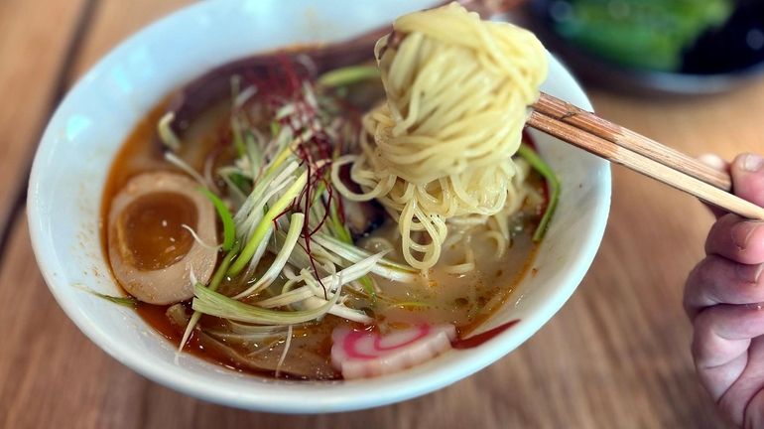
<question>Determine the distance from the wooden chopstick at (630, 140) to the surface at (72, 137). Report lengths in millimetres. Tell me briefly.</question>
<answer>Around 224 mm.</answer>
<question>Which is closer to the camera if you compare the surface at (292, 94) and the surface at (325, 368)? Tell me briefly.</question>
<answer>Should be the surface at (325, 368).</answer>
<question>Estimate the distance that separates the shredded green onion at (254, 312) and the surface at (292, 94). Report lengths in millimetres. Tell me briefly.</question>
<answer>roughly 132 mm</answer>
